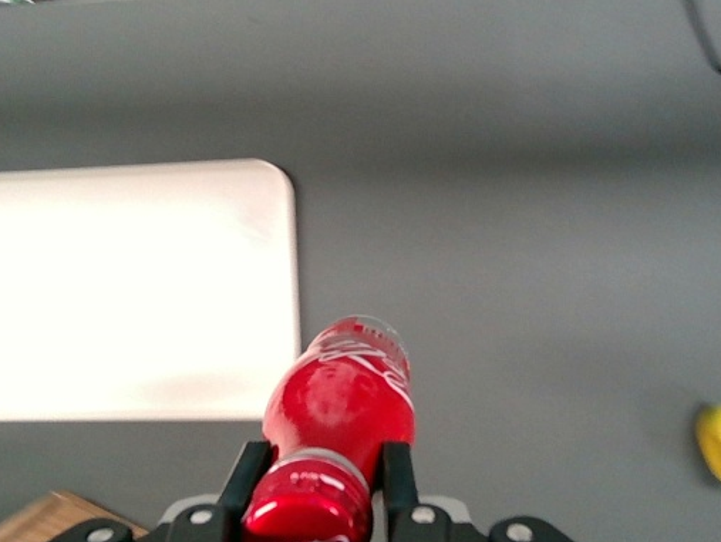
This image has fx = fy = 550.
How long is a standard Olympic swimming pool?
An Olympic swimming pool is 50 meters long.

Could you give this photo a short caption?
A gripper holds a red bottle beside a white rectangular object on a gray surface.

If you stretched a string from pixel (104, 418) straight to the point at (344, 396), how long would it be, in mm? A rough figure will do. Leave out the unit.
518

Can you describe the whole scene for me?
A black gripper is holding a red bottle with white lettering above a gray surface. A bright white rectangular object with rounded corners lies to the left, and something wooden shows at the lower left. Part of a yellow object peeks in at the right edge, and a dark cable-like strip is at the top right.

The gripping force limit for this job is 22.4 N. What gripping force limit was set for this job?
The gripping force limit is 22.4 N.

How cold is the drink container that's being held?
I can't tell its temperature from a photo.

